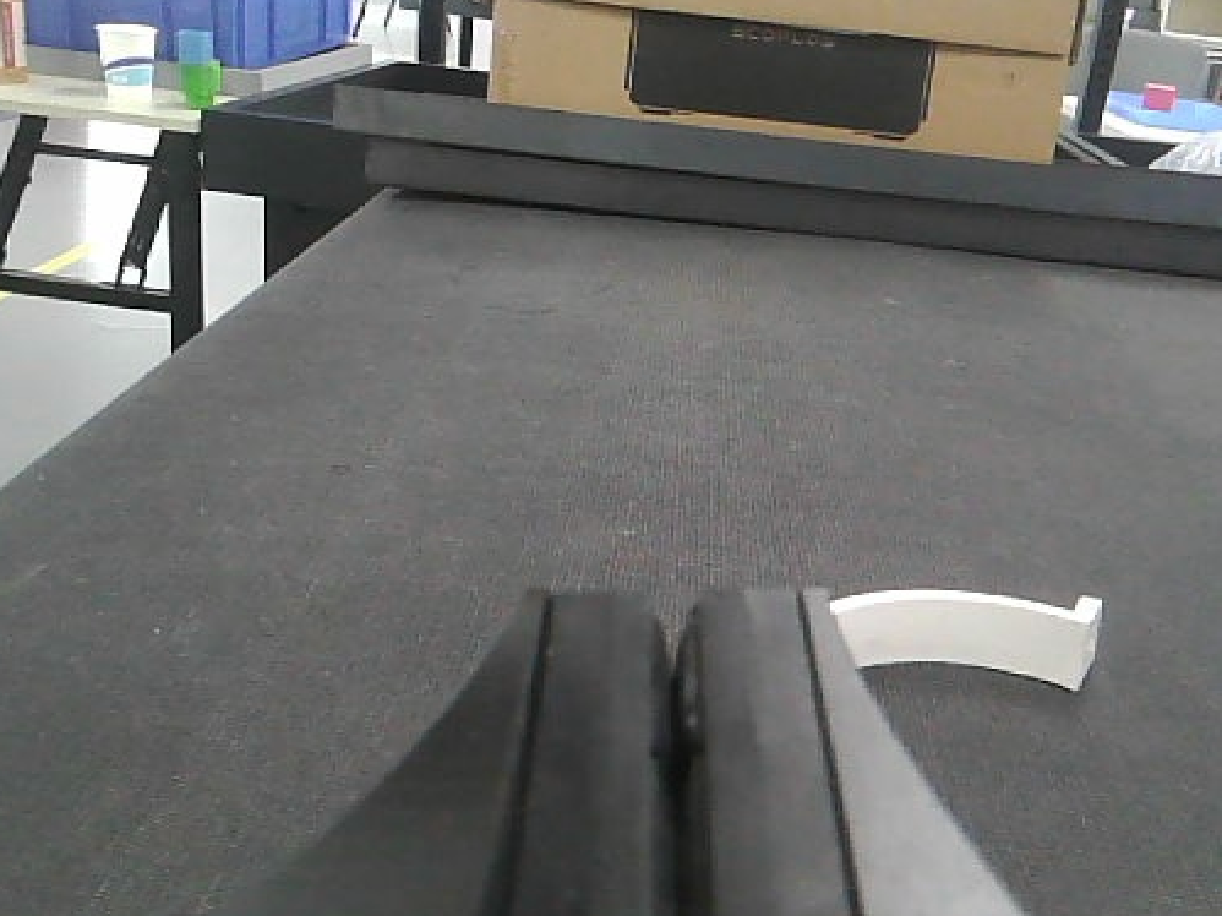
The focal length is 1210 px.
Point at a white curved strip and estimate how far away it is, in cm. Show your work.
Pixel: (1029, 638)
Edges: (963, 665), (966, 592)
Size in the image = sqrt((966 - 963)^2 + (665 - 592)^2) = 73 px
Actual size: about 2.6 cm
Distance = focal length * actual size / size in the image = 1210 * 2.6 / 73 = 43.1 cm
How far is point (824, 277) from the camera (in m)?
0.88
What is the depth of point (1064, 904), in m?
0.32
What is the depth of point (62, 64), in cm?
157.3
